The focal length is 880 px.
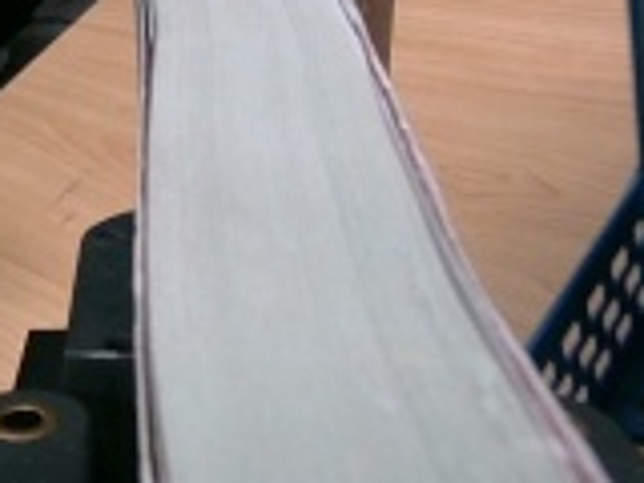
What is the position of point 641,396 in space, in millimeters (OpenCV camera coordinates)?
(113, 56, 346)

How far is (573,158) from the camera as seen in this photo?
0.444 m

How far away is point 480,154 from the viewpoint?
460 millimetres

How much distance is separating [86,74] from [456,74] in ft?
0.875

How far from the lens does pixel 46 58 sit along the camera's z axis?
64.8cm

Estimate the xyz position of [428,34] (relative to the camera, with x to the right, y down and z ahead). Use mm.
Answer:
(61, -124, 539)

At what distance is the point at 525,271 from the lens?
406 mm

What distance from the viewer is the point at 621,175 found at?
0.430 meters

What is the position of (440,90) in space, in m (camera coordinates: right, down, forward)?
(0.063, -0.083, 0.500)

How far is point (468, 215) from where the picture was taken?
43.6 cm

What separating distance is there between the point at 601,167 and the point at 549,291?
0.075 meters

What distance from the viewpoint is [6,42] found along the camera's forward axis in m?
1.701

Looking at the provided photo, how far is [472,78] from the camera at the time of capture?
501 mm

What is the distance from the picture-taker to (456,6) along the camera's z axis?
0.550 m

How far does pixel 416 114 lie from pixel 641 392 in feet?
0.661
